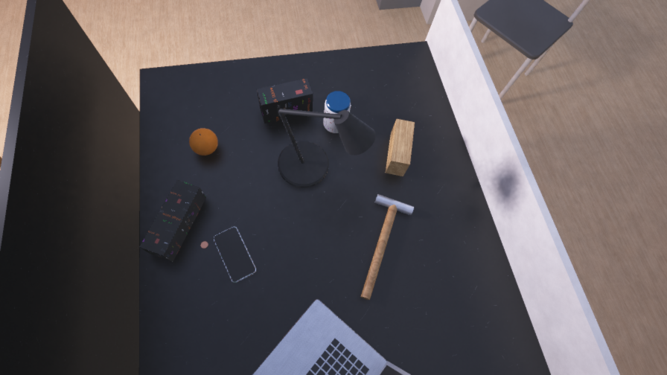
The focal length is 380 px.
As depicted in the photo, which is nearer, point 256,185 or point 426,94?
point 256,185

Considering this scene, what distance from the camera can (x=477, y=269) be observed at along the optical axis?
1.052 m

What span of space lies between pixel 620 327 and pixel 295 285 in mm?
1903

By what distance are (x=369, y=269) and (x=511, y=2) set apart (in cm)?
197.0

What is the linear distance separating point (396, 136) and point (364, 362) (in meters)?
0.620

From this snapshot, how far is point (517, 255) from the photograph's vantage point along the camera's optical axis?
102.3 centimetres

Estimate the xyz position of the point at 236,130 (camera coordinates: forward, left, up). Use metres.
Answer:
(1.169, 0.302, 0.177)

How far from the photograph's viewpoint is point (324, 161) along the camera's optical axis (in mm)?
1129

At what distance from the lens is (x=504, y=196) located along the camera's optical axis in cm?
104.4

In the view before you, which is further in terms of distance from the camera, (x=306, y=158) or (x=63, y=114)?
(x=306, y=158)

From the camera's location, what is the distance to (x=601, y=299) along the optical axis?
6.544 feet

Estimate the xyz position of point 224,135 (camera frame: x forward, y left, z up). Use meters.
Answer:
(1.160, 0.337, 0.162)

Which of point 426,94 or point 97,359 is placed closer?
point 97,359

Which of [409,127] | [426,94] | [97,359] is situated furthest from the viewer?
[426,94]

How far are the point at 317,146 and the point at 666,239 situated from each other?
7.380 ft

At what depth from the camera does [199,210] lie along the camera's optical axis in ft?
3.465

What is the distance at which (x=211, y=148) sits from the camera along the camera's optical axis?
3.561 feet

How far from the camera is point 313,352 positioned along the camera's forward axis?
0.927 meters

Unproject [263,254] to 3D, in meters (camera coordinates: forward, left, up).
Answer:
(1.025, 0.190, -0.182)

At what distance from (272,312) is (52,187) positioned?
576 millimetres

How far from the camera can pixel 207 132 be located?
1082 millimetres

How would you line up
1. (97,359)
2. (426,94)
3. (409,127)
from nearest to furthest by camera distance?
1. (97,359)
2. (409,127)
3. (426,94)

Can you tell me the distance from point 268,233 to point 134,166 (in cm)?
60.8
